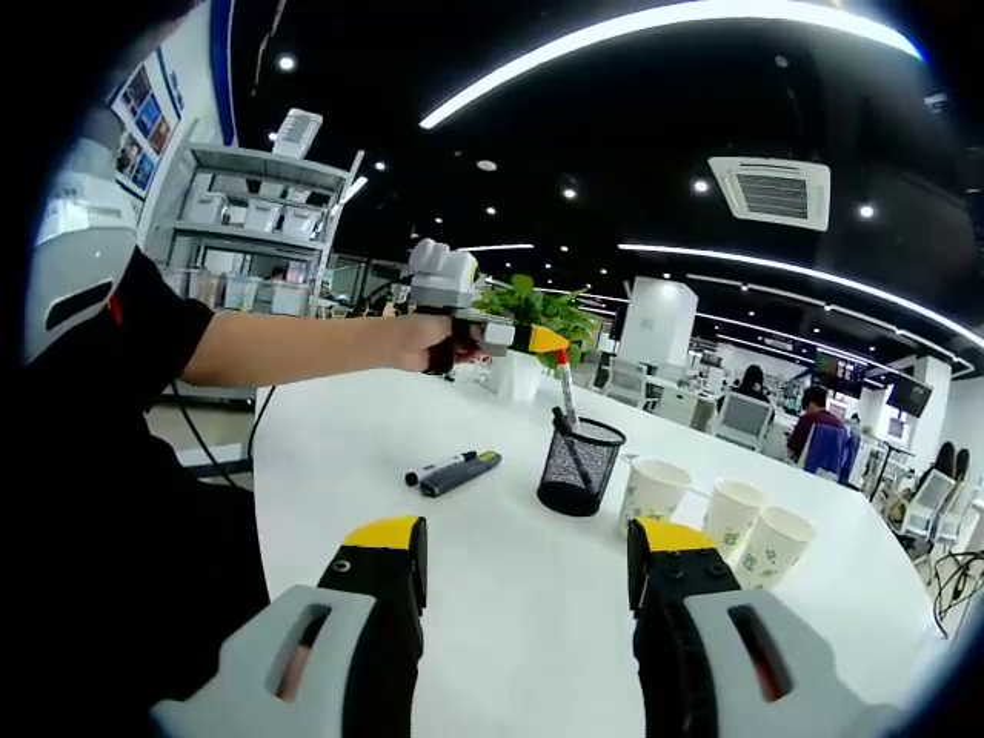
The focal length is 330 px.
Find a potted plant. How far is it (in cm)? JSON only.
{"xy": [517, 372], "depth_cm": 85.7}
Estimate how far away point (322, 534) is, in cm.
20.5
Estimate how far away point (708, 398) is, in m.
2.871
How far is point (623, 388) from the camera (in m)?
3.329
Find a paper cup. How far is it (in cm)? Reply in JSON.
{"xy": [757, 575], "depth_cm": 19.6}
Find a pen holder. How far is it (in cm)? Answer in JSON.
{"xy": [581, 457], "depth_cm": 33.6}
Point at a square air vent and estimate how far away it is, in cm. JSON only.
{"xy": [760, 177], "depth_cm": 149.5}
